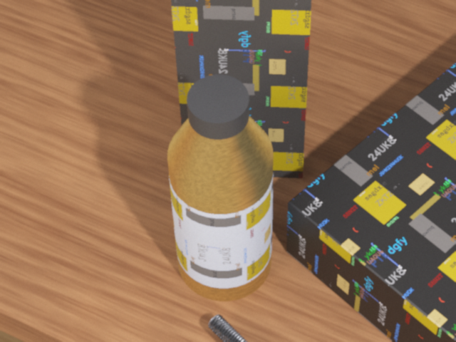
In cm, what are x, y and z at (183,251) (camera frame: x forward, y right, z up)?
(68.5, -2.4, -4.4)

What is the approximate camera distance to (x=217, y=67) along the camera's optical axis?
2.217 feet

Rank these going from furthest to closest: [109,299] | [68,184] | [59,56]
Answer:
[59,56], [68,184], [109,299]

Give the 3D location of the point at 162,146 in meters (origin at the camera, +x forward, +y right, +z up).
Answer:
(0.773, -0.040, 0.015)

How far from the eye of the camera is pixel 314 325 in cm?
69.9

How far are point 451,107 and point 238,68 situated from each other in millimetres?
132

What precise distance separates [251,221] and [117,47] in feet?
0.714

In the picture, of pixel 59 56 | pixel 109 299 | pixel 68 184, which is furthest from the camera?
pixel 59 56

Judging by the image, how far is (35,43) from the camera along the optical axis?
0.823 meters

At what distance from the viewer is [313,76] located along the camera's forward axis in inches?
31.59

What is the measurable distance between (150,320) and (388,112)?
204 millimetres

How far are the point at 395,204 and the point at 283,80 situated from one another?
91 mm

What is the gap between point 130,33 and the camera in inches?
32.56

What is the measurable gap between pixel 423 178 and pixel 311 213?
0.217 ft

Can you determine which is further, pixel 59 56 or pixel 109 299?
pixel 59 56

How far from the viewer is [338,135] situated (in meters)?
0.775

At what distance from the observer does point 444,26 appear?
82.5 cm

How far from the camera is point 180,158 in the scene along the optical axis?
0.625m

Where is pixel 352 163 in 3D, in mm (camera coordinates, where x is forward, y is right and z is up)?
(698, 69, 4)

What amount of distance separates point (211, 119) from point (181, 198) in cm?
6.2

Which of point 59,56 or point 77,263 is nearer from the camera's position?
point 77,263

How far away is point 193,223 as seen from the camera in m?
0.650

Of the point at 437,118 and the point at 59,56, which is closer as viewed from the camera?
the point at 437,118
